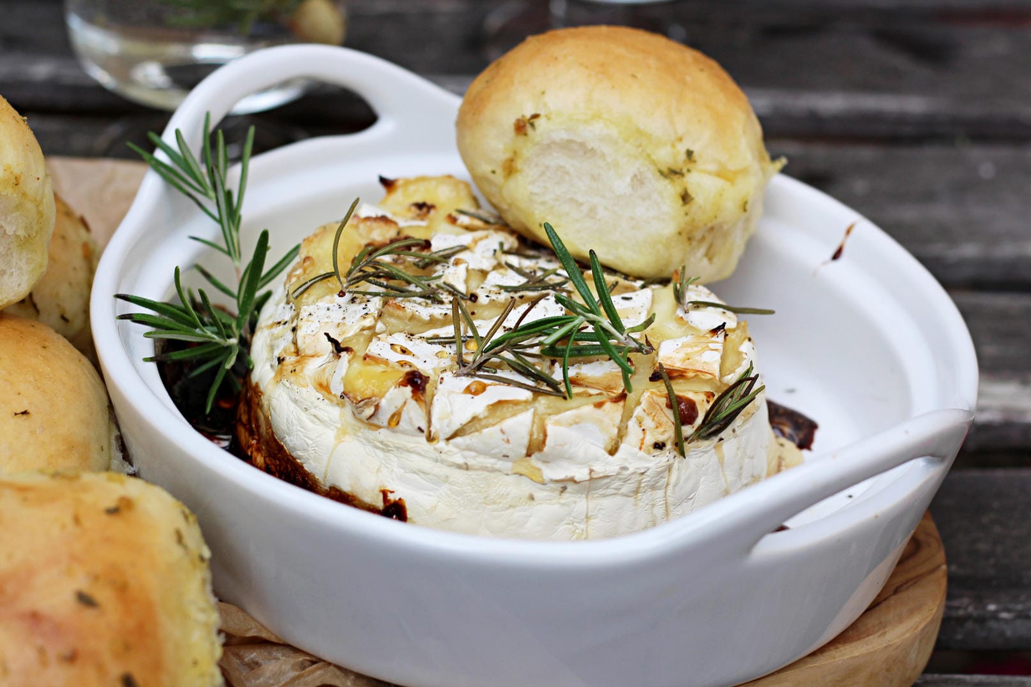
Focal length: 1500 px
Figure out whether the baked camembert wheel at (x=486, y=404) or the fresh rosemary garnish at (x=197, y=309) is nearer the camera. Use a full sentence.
Looking at the fresh rosemary garnish at (x=197, y=309) and the baked camembert wheel at (x=486, y=404), the camera sits closer to the baked camembert wheel.
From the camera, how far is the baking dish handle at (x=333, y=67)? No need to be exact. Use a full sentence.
The camera is separated from the baking dish handle at (x=333, y=67) by 39 cm.
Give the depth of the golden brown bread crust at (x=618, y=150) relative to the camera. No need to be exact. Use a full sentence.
The golden brown bread crust at (x=618, y=150) sits 33 cm from the camera.
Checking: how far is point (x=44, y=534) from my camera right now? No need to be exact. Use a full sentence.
Point (x=44, y=534) has a depth from the camera of 26 cm.
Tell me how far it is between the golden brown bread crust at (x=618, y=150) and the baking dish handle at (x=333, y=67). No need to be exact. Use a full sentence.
In the real scene, the golden brown bread crust at (x=618, y=150) and the baking dish handle at (x=333, y=67) are separated by 9 cm, point to point.
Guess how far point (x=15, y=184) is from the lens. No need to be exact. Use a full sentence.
Seen from the camera, point (x=15, y=184) lies at a depth of 29 cm.
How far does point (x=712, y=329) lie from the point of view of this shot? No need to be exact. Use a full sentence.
Point (x=712, y=329) is at a depth of 32 cm.
